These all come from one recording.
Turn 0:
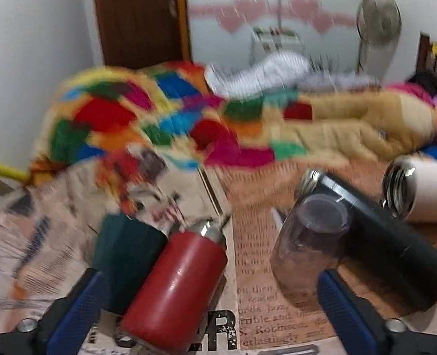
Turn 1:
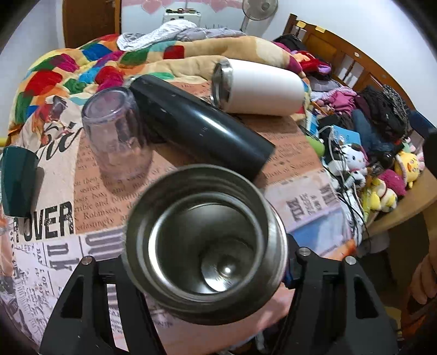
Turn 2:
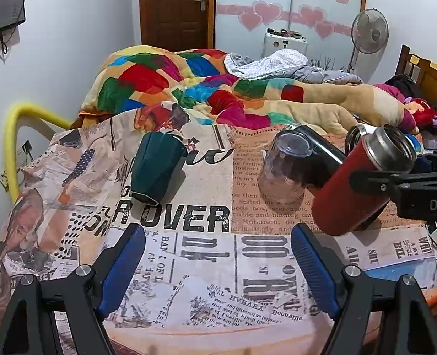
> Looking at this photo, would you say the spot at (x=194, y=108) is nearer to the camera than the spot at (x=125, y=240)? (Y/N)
N
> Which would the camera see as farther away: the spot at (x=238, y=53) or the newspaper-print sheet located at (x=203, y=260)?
the spot at (x=238, y=53)
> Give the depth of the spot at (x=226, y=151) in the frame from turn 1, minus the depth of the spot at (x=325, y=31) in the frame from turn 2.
-1470 millimeters
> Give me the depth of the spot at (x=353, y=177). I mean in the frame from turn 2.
153 millimeters
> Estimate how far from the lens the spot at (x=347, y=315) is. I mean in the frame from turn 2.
51 millimeters
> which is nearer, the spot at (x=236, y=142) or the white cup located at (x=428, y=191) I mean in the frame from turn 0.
the white cup located at (x=428, y=191)
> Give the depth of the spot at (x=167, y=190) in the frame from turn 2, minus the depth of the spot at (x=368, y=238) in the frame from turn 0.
72 millimeters
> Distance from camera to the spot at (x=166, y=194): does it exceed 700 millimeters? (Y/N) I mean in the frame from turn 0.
N
